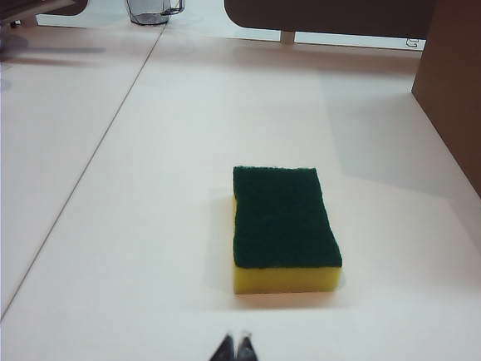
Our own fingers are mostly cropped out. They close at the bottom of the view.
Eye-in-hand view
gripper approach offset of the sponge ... 13.5 cm
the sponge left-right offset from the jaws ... right: 1.6 cm
